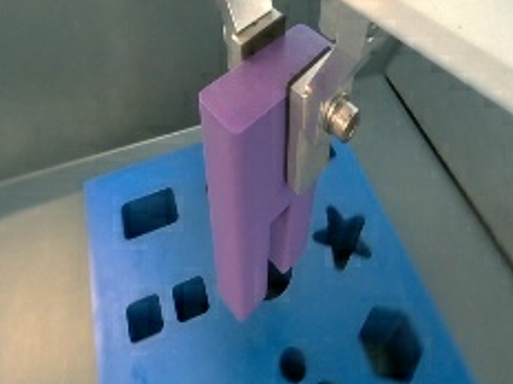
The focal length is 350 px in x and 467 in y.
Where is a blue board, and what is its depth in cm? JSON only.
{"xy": [350, 365], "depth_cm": 22.7}
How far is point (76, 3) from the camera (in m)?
0.304
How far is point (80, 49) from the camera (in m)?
0.322
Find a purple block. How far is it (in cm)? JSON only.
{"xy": [257, 219], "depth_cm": 14.5}
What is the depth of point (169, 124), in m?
0.386
